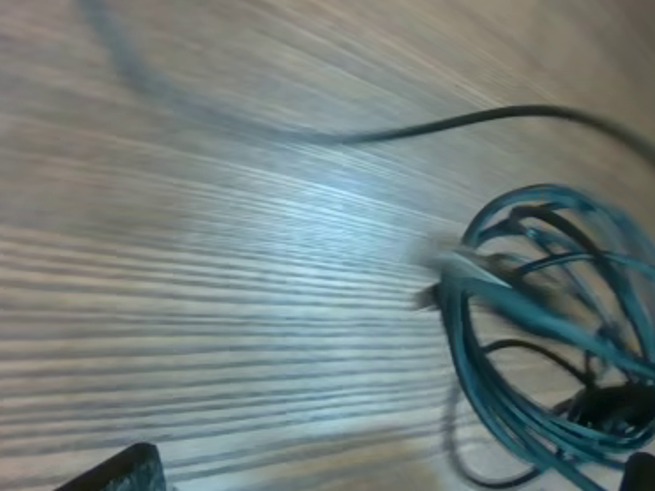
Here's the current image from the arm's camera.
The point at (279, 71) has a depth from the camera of 30 cm.
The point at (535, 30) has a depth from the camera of 43 cm.
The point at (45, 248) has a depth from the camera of 25 cm.
